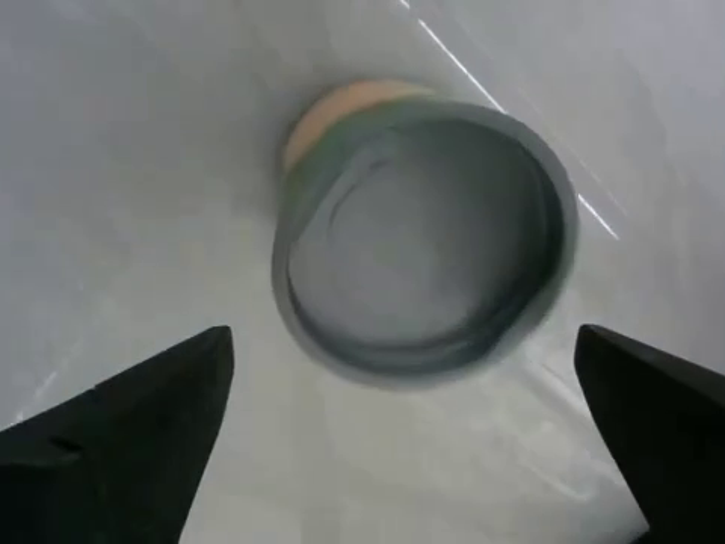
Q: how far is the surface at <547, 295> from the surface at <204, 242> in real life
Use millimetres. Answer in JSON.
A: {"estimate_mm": 106}
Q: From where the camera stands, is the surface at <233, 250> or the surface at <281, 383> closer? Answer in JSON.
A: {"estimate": "surface at <233, 250>"}
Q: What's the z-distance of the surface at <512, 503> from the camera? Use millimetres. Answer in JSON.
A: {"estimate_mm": 238}
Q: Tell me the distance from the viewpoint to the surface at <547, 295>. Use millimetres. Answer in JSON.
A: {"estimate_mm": 126}
